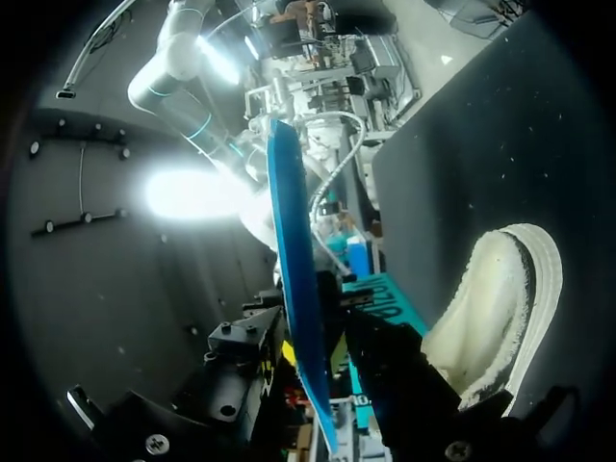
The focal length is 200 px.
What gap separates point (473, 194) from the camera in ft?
0.519

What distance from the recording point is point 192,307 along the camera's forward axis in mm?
2567

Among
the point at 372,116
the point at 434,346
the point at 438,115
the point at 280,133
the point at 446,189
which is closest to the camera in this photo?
the point at 280,133

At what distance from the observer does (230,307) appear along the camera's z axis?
138.74 inches

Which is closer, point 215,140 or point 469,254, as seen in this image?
point 469,254

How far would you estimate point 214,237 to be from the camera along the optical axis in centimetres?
341.3

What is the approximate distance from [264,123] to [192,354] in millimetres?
3105

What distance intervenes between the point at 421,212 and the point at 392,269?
0.301m

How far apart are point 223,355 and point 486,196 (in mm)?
227

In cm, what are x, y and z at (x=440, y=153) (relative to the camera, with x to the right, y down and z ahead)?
(16.0, -10.6, 20.5)

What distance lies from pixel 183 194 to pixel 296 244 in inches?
110.53

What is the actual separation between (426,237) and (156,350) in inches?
114.73

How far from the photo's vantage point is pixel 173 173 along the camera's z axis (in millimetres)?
2453

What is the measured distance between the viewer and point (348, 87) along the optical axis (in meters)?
1.759

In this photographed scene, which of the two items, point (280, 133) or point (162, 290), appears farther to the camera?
point (162, 290)

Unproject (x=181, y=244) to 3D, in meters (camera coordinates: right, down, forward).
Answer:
(-1.967, 0.113, 2.560)

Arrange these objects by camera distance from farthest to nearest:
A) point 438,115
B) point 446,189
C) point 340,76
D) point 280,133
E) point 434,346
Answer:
point 340,76 > point 446,189 > point 438,115 > point 434,346 > point 280,133

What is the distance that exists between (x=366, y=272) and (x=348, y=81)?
1978 millimetres

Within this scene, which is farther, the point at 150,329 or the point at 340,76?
the point at 150,329

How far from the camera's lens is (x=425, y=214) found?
0.291m

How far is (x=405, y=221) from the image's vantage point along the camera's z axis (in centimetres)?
39.9

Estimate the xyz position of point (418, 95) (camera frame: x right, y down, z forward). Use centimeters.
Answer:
(84.0, -114.1, 118.2)

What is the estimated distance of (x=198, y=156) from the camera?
3.050m
